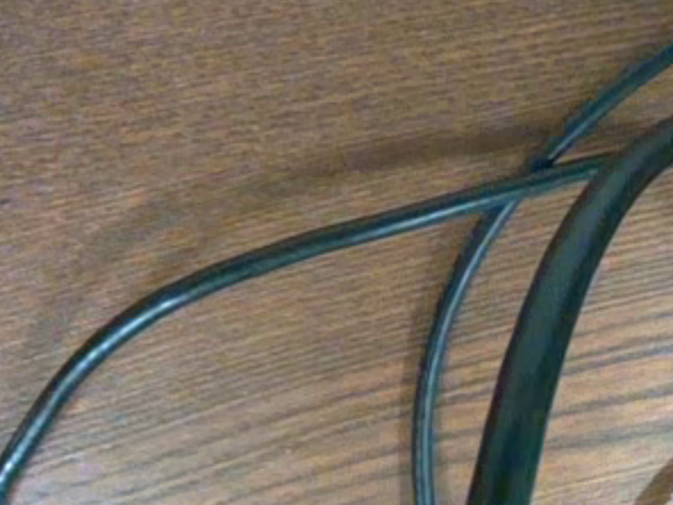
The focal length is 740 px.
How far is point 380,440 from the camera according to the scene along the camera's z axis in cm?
19.0

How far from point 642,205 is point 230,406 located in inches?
4.59

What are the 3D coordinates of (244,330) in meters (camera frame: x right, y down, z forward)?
(-0.022, 0.020, 0.191)

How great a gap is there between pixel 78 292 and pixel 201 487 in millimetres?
57

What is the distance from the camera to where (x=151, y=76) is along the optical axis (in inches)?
7.44

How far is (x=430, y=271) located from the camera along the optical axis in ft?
0.61

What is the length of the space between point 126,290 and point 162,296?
11mm

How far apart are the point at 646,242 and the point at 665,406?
0.04 m

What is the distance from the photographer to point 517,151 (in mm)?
182

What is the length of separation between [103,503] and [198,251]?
0.07 meters

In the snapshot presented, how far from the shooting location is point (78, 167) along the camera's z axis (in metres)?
0.19

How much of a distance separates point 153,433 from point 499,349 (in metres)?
0.09

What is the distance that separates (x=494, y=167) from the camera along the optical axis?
183 mm

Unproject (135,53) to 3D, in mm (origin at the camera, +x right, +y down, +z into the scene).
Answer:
(-46, -46, 189)

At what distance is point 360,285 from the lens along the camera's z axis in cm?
18.8

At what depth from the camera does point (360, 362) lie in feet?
0.62

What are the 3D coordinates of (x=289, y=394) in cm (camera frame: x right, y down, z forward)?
(-1.1, 3.6, 19.1)

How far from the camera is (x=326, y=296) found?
0.620ft
